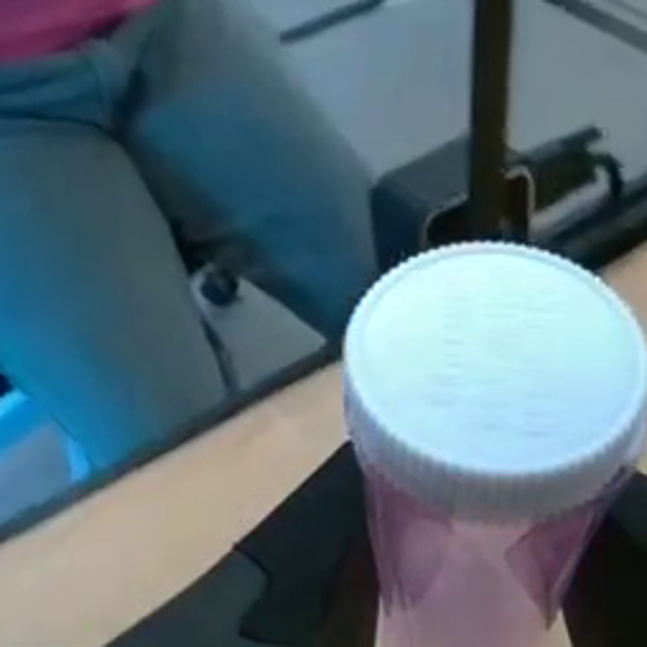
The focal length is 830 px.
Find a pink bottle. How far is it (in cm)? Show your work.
Position in the image: (495, 342)
Endpoints: (365, 472), (627, 472)
Apparent size = 627 − 365 = 262 px
Actual size ≈ 2.3 cm
Distance = focal length × actual size / apparent size = 830 × 2.3 / 262 = 7.3 cm
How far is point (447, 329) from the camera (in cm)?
7.5
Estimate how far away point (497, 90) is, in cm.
19.3
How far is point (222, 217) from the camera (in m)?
0.756
